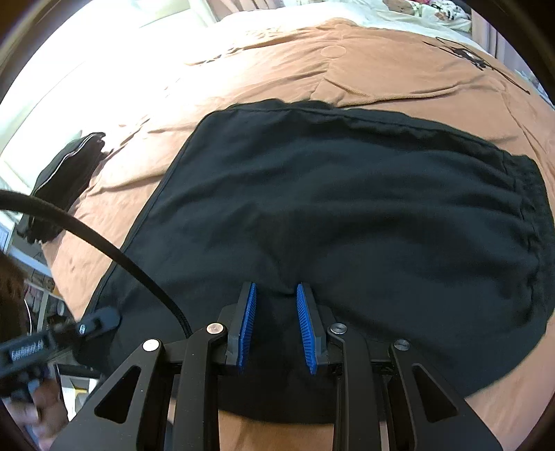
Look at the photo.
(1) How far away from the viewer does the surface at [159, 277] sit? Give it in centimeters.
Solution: Approximately 13.6 centimeters.
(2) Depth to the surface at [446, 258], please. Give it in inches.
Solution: 3.8 inches or so.
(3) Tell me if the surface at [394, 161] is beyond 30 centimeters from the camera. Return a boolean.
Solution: false
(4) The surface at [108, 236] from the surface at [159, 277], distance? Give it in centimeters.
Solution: About 18.6 centimeters apart.
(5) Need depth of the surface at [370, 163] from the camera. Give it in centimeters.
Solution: 13.4 centimeters.
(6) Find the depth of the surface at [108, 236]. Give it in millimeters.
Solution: Roughly 240 millimeters from the viewpoint.
